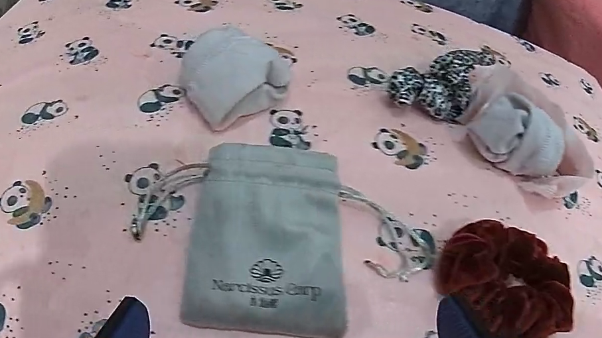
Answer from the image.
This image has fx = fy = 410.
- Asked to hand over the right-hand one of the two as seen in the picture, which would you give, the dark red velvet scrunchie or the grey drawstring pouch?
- The dark red velvet scrunchie
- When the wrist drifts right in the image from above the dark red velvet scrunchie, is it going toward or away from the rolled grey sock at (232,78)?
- Away from
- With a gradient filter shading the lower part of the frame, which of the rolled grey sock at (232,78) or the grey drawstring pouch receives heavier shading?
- The grey drawstring pouch
